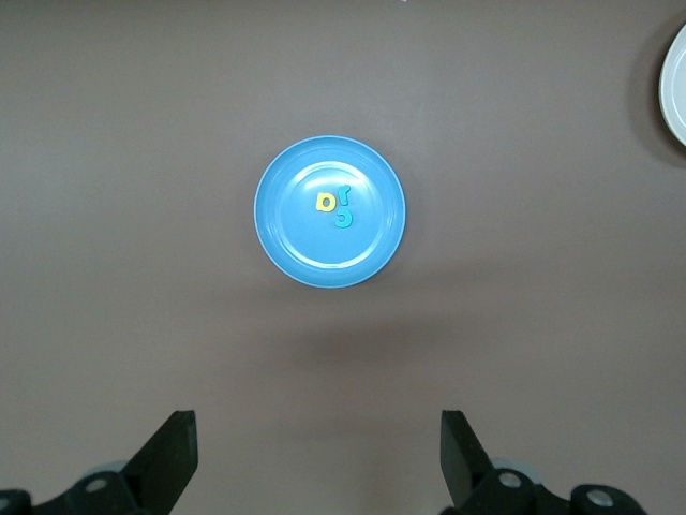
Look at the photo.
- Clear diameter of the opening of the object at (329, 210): 19 centimeters
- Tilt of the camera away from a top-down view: 9°
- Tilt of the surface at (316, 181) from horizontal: 1°
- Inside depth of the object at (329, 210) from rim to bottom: 2 centimeters
